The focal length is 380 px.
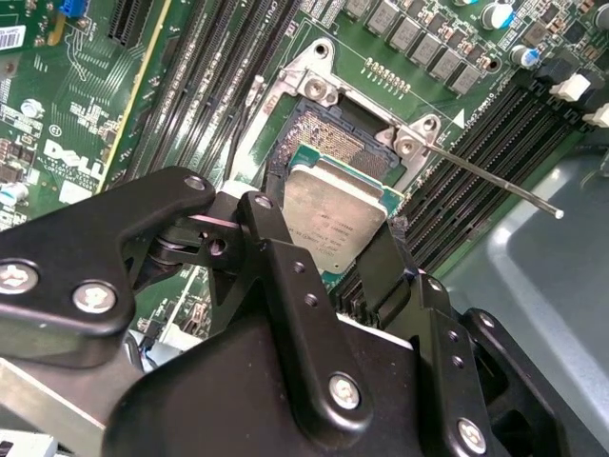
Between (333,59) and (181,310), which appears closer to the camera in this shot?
(333,59)

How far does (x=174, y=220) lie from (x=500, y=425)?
0.10 m

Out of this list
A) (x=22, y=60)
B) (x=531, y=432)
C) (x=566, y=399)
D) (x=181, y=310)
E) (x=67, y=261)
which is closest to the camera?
(x=67, y=261)

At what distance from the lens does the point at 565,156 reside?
170 mm

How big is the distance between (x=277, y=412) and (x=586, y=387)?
0.12 meters

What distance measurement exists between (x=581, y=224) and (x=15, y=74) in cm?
24.1

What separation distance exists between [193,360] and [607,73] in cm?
18.8

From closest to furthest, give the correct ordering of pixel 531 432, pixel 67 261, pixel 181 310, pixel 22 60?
pixel 67 261, pixel 531 432, pixel 22 60, pixel 181 310

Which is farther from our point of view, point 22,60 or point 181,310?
point 181,310

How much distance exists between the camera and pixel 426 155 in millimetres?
166

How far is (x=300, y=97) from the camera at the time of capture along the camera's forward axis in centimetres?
15.6

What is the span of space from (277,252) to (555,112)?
5.26 inches

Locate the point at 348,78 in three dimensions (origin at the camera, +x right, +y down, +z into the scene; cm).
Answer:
(1.9, -6.0, 15.3)

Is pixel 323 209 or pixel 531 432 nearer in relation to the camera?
pixel 531 432

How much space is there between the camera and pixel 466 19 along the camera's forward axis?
142mm

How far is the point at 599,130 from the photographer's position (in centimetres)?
16.1

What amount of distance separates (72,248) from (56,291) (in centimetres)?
1.1

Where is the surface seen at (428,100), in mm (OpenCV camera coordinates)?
(53, -52, 157)

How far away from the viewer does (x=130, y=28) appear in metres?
0.13

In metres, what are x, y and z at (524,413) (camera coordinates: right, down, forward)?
(0.055, 0.046, 0.092)

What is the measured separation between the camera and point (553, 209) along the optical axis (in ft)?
0.32

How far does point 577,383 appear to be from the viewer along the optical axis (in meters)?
0.13

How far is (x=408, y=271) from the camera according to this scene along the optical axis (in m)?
0.13
